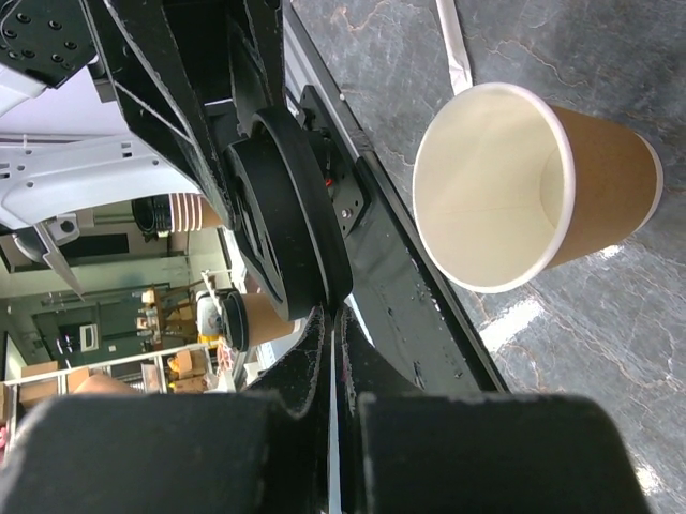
Which is nearest the camera out of the spot at pixel (24, 334) and the spot at pixel (60, 175)?
the spot at pixel (60, 175)
Which is nearest the camera out of the spot at pixel (91, 70) and the spot at pixel (31, 358)?
the spot at pixel (91, 70)
Which is nearest the camera out of the spot at pixel (57, 383) and the spot at pixel (642, 441)?
the spot at pixel (642, 441)
